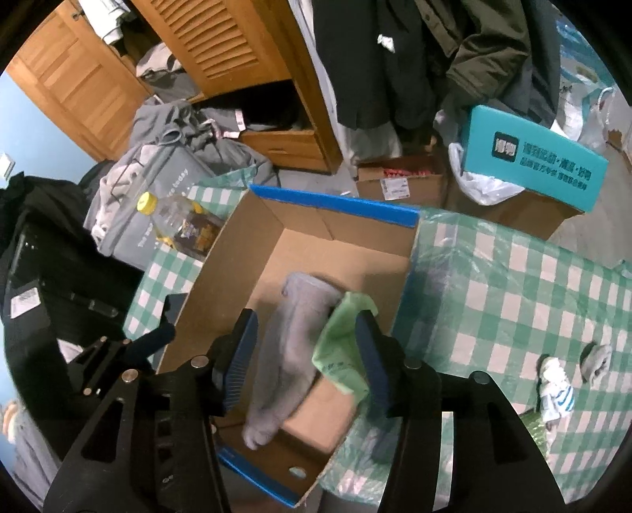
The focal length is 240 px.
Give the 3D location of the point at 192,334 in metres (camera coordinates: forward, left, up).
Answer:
(0.283, 0.149, -0.103)

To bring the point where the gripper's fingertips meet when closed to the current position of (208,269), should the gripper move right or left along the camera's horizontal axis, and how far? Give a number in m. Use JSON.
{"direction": "left", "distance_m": 0.123}

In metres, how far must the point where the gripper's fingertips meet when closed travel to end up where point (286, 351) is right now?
0.149

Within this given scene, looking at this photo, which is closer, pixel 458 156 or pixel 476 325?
pixel 476 325

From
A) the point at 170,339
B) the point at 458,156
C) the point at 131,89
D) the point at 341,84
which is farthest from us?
the point at 131,89

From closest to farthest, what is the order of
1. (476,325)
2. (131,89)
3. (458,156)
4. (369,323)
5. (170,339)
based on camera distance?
1. (369,323)
2. (170,339)
3. (476,325)
4. (458,156)
5. (131,89)

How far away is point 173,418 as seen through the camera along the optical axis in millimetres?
50

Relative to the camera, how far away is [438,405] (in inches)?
2.13

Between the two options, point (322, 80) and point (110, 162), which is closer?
point (322, 80)

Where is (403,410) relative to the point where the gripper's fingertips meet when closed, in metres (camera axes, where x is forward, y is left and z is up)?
(-0.068, -0.030, -0.013)

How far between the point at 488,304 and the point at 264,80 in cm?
73.1

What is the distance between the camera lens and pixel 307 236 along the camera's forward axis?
379 millimetres

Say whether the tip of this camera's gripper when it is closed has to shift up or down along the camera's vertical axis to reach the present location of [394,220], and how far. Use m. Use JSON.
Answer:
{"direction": "up", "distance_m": 0.072}

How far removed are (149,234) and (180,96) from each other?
2.338 ft

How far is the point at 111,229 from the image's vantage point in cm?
42.7

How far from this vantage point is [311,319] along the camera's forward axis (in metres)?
0.265

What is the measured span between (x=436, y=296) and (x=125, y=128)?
1.264m

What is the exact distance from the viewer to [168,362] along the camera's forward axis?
25.3 cm

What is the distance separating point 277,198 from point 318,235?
0.290ft

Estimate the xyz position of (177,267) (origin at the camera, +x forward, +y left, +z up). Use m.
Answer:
(0.464, 0.272, -0.026)

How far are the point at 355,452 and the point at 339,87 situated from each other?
618 mm

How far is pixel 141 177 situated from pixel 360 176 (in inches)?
24.75

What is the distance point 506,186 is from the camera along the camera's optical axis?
0.329m

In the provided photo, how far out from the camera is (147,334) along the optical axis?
0.163 metres

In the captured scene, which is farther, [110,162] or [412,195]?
[110,162]

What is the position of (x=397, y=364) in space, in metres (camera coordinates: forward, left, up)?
(0.076, -0.032, -0.039)

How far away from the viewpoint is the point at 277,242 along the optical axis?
39.5cm
